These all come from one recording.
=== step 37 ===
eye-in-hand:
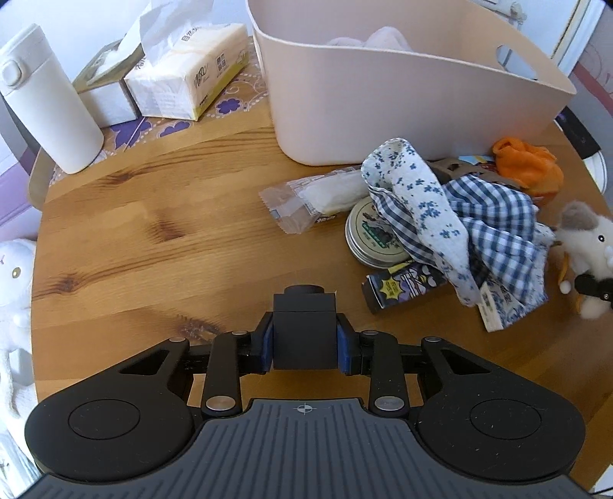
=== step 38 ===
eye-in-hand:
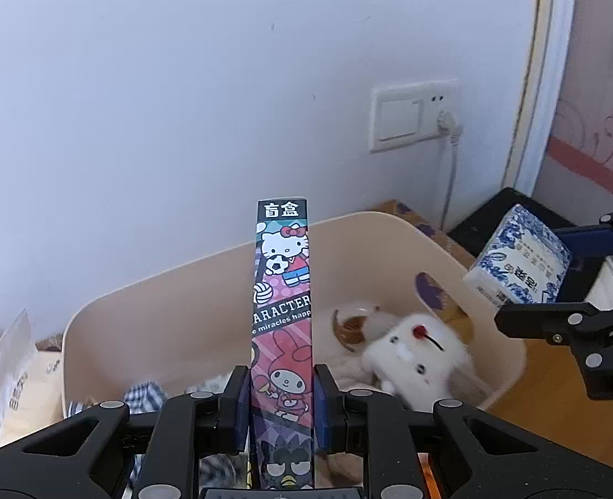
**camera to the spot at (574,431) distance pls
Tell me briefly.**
32.5 centimeters from the camera.

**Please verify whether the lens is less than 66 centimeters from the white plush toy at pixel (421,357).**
Yep

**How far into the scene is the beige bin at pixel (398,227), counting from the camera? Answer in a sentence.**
It's 36.9 centimeters away.

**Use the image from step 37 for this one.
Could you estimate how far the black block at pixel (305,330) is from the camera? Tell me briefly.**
Roughly 12.2 centimeters.

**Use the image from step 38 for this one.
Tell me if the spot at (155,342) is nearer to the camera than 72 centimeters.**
Yep

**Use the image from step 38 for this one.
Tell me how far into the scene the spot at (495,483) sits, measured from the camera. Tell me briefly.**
5.8 centimeters or so.

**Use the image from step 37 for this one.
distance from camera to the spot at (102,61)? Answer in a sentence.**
That's 21.7 centimeters.

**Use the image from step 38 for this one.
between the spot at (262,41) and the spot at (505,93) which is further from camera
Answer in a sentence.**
The spot at (505,93) is more distant.

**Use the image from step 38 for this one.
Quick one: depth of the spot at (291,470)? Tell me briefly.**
11.0 centimeters from the camera.

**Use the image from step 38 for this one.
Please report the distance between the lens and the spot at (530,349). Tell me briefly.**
41.0 centimeters.

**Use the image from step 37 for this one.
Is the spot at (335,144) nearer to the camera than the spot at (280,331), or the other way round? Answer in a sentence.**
The spot at (280,331) is in front.

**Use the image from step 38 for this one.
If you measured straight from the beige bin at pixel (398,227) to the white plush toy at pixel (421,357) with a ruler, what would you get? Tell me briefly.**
Approximately 13.6 centimeters.

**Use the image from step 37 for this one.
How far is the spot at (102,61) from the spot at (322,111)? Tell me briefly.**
Looks like 30.3 centimeters.

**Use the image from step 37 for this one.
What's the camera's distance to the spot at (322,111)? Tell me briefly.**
Depth: 16.7 centimeters.

